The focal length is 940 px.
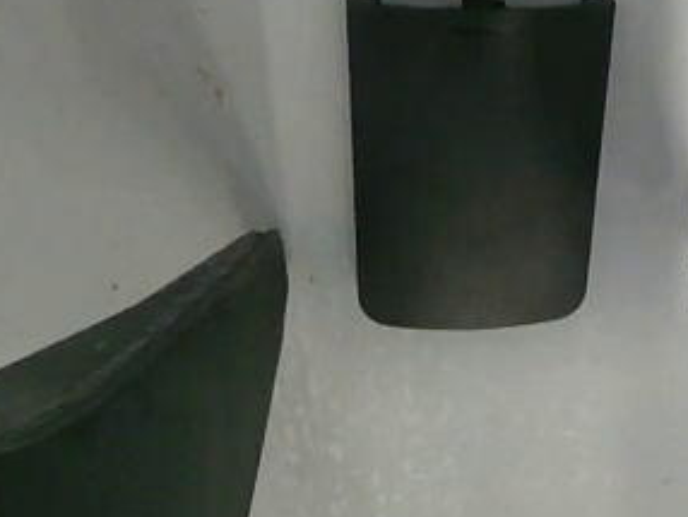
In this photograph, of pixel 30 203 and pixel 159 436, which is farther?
pixel 30 203

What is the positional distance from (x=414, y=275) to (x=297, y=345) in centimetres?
2.6

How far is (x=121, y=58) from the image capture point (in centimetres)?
14.0

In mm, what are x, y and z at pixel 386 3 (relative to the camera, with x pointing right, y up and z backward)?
(6, 36, -132)

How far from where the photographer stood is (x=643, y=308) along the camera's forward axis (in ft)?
0.53

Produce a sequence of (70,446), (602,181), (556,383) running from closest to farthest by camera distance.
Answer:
(70,446) < (602,181) < (556,383)

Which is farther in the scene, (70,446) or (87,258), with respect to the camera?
(87,258)

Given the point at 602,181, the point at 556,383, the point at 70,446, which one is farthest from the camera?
the point at 556,383

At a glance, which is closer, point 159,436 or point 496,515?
point 159,436

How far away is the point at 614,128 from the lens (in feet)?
0.47

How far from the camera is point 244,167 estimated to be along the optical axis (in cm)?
14.9

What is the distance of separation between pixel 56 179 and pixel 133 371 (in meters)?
0.06

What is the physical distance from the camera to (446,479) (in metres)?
0.19

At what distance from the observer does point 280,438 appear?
0.18 m

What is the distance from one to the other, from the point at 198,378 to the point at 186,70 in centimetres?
4.9

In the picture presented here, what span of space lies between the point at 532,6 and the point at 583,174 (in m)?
0.03

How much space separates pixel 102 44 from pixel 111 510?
0.07 metres

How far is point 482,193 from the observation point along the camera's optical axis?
0.14 meters

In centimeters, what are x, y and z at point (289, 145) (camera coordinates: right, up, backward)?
(-0.8, 1.7, -14.6)

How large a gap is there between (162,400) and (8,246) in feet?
0.22

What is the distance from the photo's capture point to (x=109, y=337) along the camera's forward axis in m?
0.11

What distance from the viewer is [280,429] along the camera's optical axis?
0.18 m

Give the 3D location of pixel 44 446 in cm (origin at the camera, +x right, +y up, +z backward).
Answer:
(-2.3, -1.4, -7.9)
